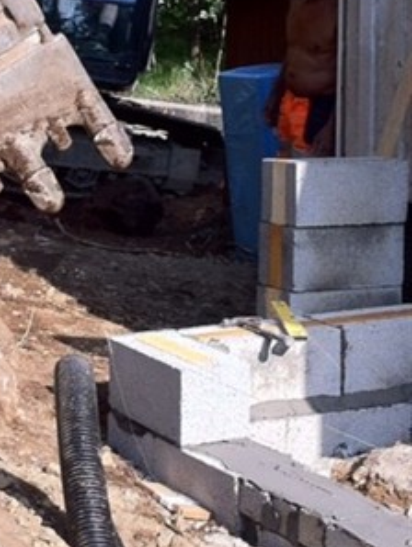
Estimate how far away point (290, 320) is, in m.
6.307
